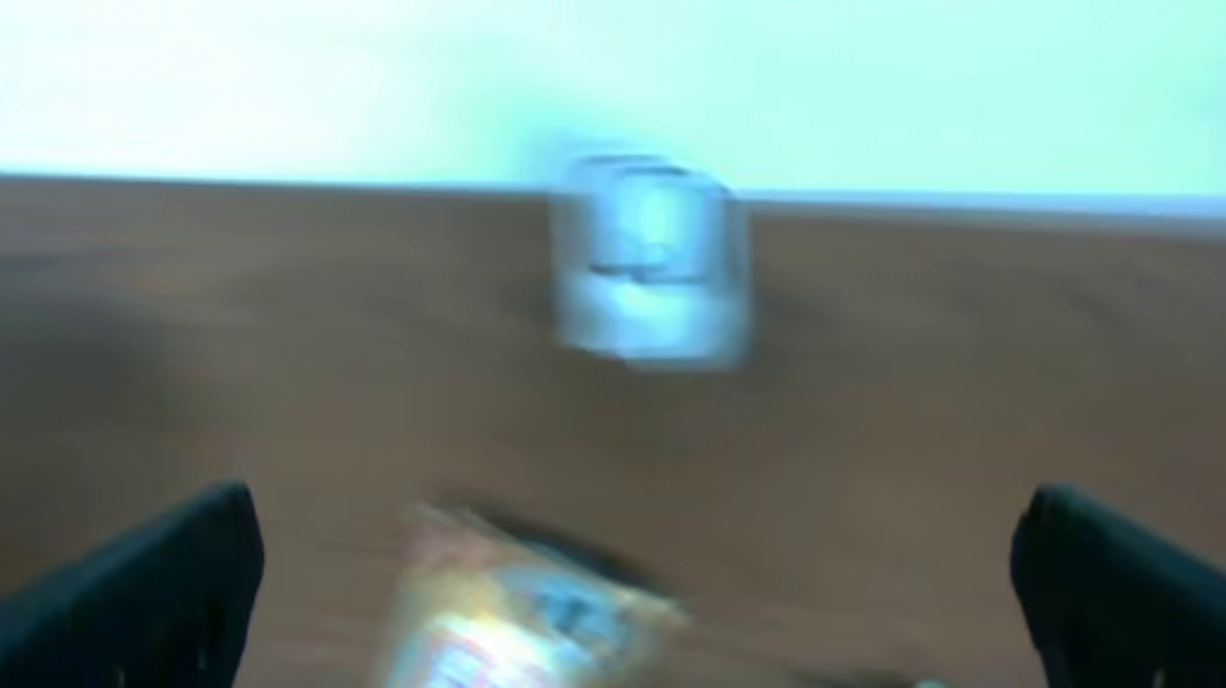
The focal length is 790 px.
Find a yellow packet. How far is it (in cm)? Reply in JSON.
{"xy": [526, 604], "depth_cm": 43.6}
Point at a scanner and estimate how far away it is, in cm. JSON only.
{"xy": [652, 258], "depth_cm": 52.6}
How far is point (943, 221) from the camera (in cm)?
65.9
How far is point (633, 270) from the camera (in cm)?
52.1
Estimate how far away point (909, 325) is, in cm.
59.6
